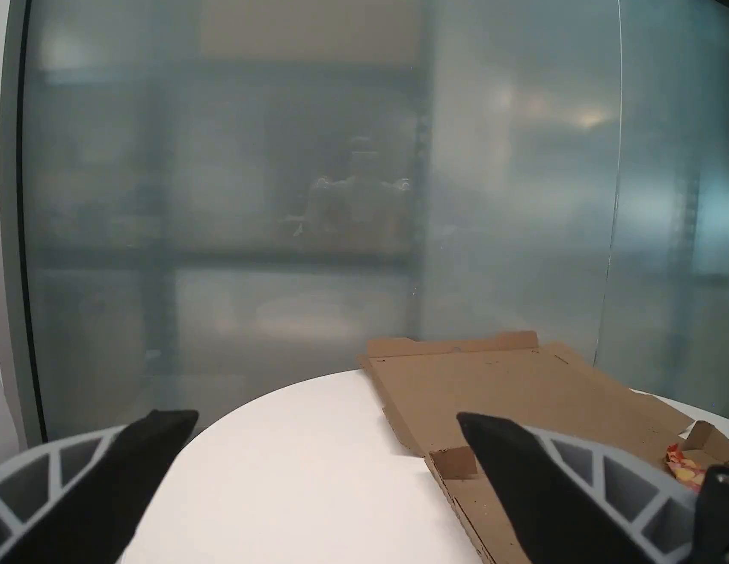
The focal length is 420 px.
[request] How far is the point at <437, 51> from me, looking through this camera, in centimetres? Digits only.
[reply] 88.1
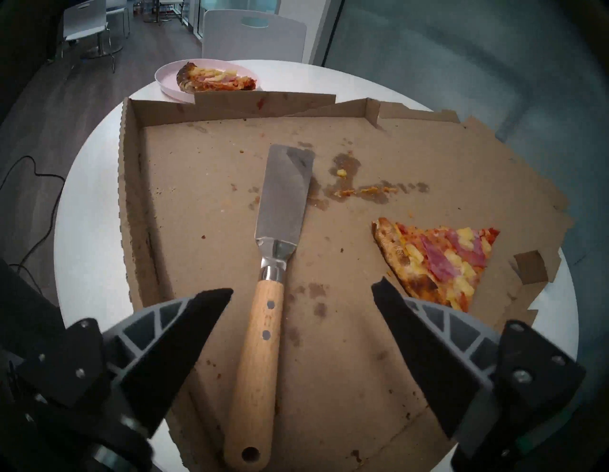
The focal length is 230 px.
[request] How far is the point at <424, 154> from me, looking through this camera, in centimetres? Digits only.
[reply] 42.5
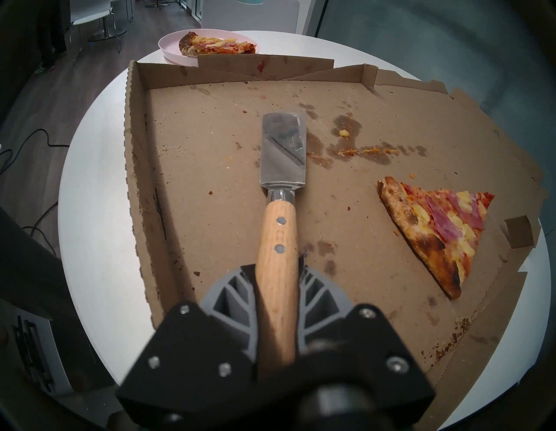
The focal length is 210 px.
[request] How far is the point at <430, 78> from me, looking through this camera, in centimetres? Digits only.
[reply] 65.3
